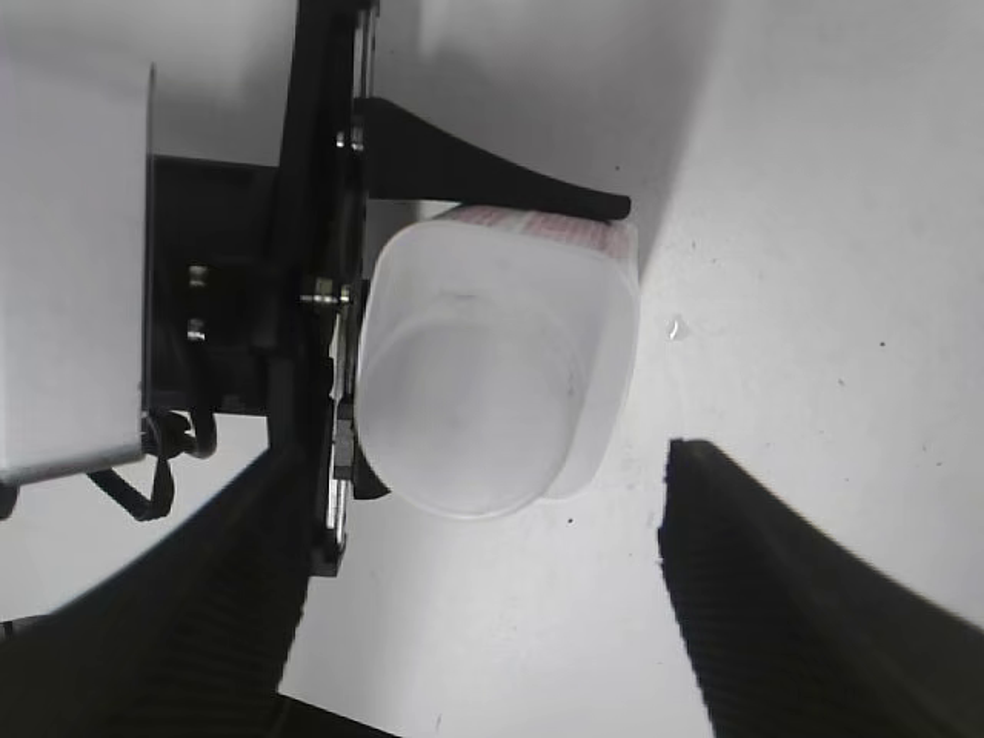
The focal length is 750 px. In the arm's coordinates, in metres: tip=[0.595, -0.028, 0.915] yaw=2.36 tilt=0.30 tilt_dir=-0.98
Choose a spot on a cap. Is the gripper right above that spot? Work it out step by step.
Cap: at (469, 405)
Where the gripper would land: (504, 467)
Error right in the image ≈ -0.006 m
Error up in the image ≈ 0.011 m
Image right, in the arm's axes = (cos(yaw), sin(yaw)) = (cos(2.36), sin(2.36)) = (-0.710, 0.704)
Image up, in the arm's axes = (-sin(yaw), cos(yaw)) = (-0.704, -0.710)
Move = error right × image right + error up × image up = -0.006 × (-0.710, 0.704) + 0.011 × (-0.704, -0.710) = (-0.003, -0.012) m
Target = tip + move = (0.595, -0.028) + (-0.003, -0.012) = (0.592, -0.040) m
Distance to move = √((-0.003)² + (-0.012)²) = 0.012 m
Lined up (within 0.02 m)? 0.012 < 0.02, so yes
